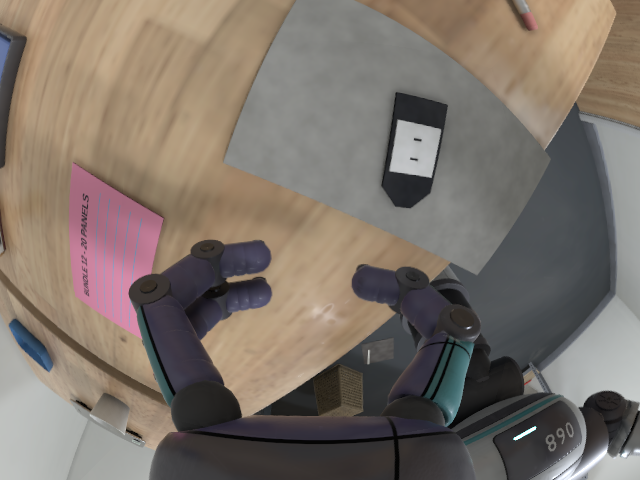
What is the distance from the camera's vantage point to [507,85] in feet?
0.284

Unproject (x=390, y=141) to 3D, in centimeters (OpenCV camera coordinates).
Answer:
(3.0, -4.2, 10.0)

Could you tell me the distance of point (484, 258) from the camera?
0.442 ft

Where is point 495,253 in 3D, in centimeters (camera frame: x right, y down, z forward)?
(94.6, 7.3, 114.0)

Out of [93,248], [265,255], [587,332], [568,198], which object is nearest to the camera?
[265,255]

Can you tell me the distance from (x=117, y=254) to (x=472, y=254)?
0.720 feet

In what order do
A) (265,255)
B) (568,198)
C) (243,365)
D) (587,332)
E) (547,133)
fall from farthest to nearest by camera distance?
(587,332) > (568,198) > (243,365) > (547,133) > (265,255)

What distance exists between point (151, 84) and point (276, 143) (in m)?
0.070

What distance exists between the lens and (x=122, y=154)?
0.099 metres

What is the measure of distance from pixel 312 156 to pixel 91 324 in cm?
25.5

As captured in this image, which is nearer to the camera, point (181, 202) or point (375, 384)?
point (181, 202)

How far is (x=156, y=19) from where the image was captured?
0.067m

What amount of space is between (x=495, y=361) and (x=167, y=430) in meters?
0.582

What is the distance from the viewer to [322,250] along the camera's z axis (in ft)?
0.427

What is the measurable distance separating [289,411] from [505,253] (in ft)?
6.954

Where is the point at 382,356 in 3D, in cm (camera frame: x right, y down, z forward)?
(40.7, 75.9, 150.0)

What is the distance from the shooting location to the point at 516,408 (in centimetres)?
17.9

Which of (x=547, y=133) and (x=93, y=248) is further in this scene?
(x=93, y=248)

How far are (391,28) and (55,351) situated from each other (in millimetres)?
528

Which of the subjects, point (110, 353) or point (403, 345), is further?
point (403, 345)

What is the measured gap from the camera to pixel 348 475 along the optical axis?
0.068 feet

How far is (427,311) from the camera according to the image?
67 mm

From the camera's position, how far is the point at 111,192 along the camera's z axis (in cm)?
10.5
